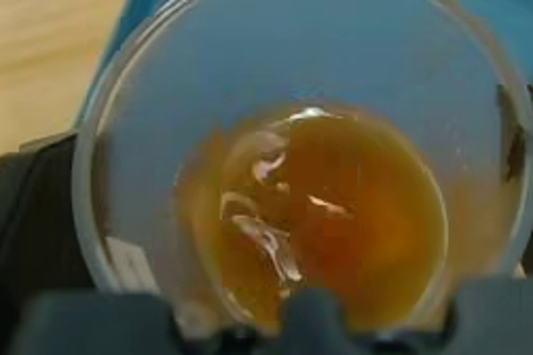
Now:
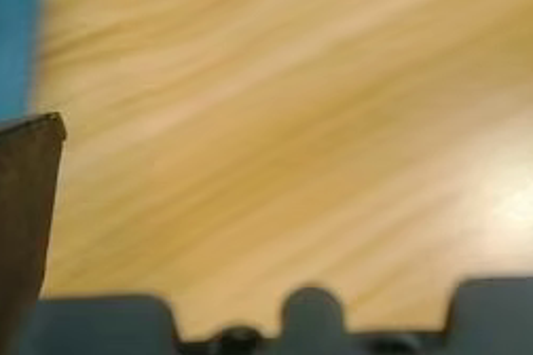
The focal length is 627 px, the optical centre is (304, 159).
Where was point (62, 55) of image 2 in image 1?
hidden
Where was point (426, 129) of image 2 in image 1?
out of view
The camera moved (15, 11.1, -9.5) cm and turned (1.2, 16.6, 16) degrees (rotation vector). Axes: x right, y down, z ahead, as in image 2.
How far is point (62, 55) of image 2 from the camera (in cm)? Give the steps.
In image 1: hidden, so can't triangulate
Depth ≈ 32.0 cm
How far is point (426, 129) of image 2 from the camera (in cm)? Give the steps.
In image 1: out of view, so can't triangulate
Depth ≈ 31.7 cm
